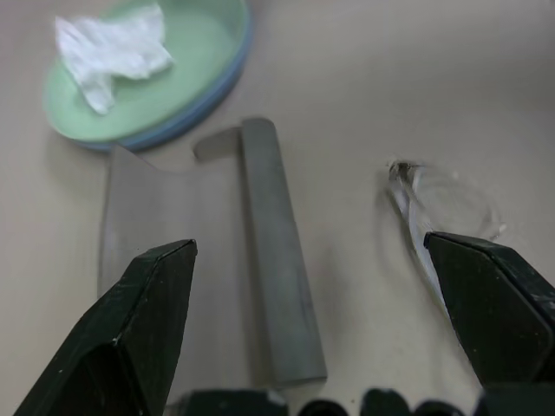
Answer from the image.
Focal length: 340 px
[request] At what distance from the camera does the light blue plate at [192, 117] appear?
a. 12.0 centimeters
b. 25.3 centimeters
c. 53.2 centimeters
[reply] b.
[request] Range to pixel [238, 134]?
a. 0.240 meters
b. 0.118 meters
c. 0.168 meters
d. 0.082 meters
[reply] a.
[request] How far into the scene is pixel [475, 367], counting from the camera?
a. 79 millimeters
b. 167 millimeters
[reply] a.
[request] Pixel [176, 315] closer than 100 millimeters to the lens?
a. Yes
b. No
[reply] a.
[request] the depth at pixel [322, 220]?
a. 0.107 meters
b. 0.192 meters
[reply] b.
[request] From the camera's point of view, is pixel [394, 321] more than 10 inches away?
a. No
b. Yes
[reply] a.
